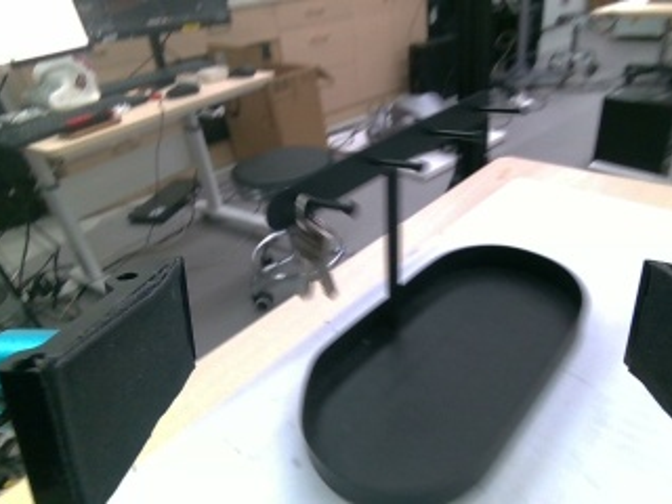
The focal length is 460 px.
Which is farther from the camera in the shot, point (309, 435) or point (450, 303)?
point (450, 303)

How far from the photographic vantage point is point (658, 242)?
0.490 meters

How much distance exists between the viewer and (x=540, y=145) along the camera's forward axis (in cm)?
259.0

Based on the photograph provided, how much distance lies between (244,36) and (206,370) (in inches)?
99.26

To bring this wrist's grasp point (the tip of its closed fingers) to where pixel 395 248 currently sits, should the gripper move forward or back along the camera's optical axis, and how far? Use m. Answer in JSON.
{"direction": "forward", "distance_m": 0.260}

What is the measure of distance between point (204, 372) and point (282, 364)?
0.271ft

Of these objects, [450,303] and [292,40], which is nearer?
[450,303]

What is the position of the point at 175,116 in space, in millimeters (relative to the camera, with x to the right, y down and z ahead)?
(-469, -398, 1363)

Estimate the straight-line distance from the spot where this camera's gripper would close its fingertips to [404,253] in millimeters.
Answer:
436

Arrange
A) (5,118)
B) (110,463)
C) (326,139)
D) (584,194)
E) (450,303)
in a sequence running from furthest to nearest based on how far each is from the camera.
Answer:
1. (326,139)
2. (5,118)
3. (584,194)
4. (450,303)
5. (110,463)

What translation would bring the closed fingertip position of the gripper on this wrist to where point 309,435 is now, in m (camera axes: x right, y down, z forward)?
(-0.035, 0.122, 0.210)

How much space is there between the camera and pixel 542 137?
8.897 feet

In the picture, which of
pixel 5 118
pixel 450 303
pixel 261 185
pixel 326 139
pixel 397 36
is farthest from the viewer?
pixel 397 36

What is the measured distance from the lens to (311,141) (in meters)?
2.358

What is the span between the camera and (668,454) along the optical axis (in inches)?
11.39

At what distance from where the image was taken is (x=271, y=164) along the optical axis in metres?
1.364

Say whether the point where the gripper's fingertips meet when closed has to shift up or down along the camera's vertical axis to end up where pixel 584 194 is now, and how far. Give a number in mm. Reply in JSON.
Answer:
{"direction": "up", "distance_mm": 87}

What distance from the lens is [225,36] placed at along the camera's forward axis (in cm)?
248.8

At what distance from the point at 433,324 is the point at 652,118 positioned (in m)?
1.844

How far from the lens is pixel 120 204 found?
2362 mm

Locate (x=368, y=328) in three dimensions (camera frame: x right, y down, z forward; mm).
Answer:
(30, 69, 408)

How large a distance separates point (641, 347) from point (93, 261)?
184.3 cm

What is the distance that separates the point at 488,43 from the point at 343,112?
1.939 meters

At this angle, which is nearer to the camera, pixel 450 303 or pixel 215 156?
pixel 450 303

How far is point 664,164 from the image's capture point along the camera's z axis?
5.781 feet

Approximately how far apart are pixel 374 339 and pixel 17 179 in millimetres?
2275

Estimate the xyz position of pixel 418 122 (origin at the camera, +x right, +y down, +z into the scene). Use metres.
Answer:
(0.061, -0.094, 0.330)
